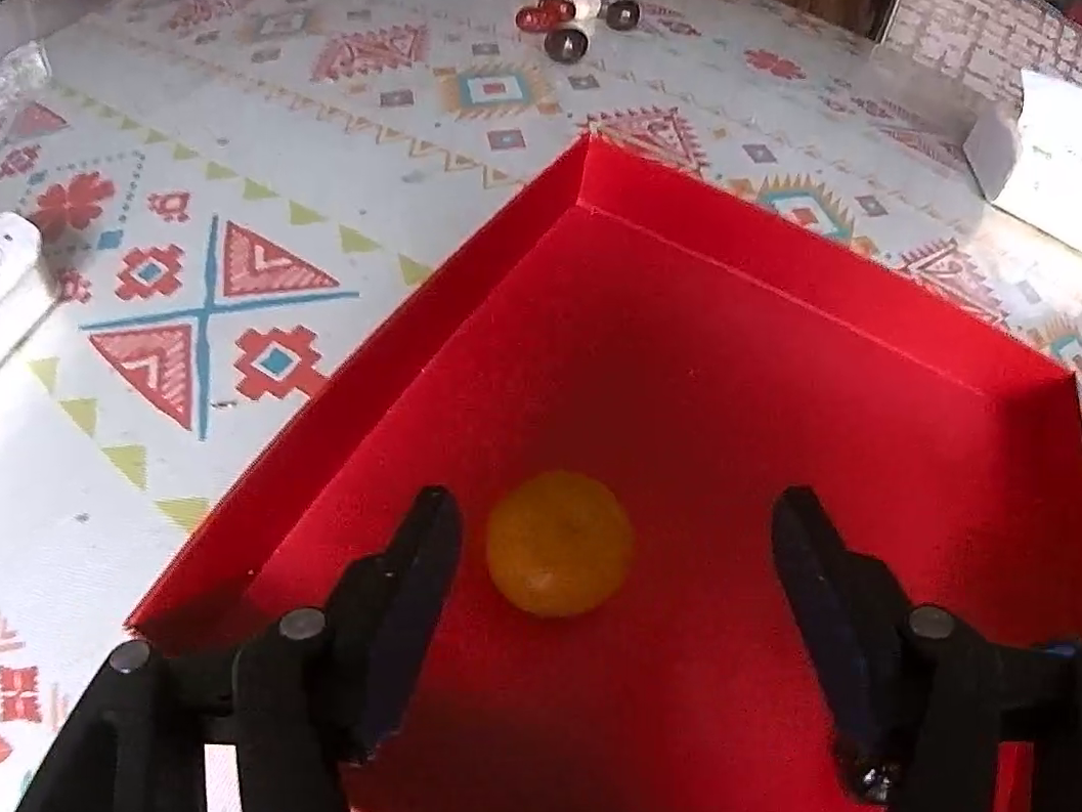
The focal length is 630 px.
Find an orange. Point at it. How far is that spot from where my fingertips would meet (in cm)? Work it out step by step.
Where the fingertips would meet: at (617, 496), depth: about 13.1 cm
Orange: at (558, 555), depth: about 13.3 cm
Forward = object depth - fingertip depth = 13.3 - 13.1 = 0.2 cm
Right of the fingertips: about -1.3 cm
Down from the fingertips: about 1.5 cm
Distance = sqrt(forward^2 + right^2 + down^2) = sqrt(0.2^2 + (-1.3)^2 + 1.5^2) = 2.0 cm
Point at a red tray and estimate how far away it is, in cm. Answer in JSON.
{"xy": [827, 299], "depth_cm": 24.5}
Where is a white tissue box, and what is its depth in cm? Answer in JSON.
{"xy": [1068, 166], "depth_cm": 34.3}
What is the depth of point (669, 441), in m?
0.193
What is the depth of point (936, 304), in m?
0.225
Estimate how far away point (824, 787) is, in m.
0.126
